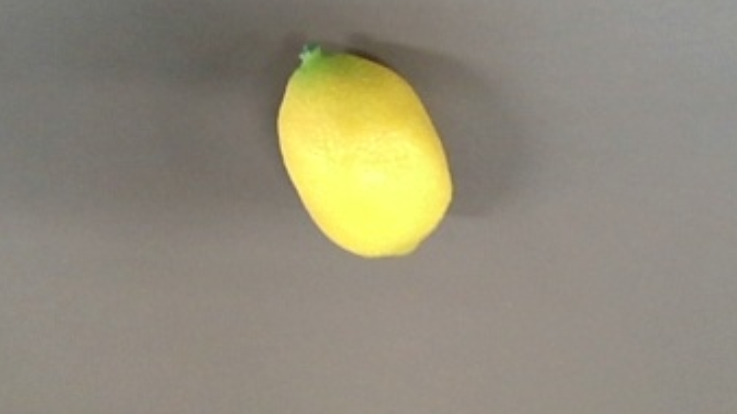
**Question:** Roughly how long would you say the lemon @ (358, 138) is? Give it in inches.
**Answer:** 3.6 in

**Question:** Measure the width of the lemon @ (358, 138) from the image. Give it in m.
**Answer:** 0.057 m

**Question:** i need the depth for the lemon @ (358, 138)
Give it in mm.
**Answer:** 313 mm

